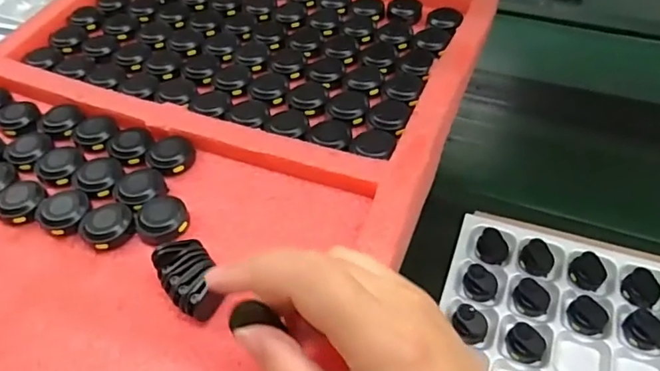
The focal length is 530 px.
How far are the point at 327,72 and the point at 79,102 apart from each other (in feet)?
0.59

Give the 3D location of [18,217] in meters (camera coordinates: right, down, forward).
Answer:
(-0.190, 0.019, 0.327)

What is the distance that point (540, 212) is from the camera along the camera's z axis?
1.831ft

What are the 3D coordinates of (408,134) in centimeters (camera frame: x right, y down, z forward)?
(5.0, -3.2, 34.0)

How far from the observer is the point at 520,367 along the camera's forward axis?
0.44 m

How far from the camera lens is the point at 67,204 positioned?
0.33m

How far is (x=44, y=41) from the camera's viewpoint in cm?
43.8

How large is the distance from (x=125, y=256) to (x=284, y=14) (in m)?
0.25

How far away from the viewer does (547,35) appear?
0.96m

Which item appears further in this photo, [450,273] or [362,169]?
[450,273]

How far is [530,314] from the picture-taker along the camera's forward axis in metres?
0.47

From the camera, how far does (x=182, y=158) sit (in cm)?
35.2

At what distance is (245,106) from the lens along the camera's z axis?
0.38 m

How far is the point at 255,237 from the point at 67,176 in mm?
134

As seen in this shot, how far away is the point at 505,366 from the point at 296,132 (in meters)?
0.26

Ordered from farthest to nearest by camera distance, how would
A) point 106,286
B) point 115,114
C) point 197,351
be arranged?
point 115,114 → point 106,286 → point 197,351

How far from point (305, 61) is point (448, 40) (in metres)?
0.11

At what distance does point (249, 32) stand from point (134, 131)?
138mm

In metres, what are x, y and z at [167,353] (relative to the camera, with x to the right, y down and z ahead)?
(-0.082, 0.085, 0.271)

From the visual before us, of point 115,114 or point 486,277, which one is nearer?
point 115,114

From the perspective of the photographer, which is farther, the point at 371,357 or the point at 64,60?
the point at 64,60

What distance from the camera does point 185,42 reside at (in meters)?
0.44

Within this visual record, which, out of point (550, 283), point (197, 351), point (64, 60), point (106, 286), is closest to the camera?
point (197, 351)
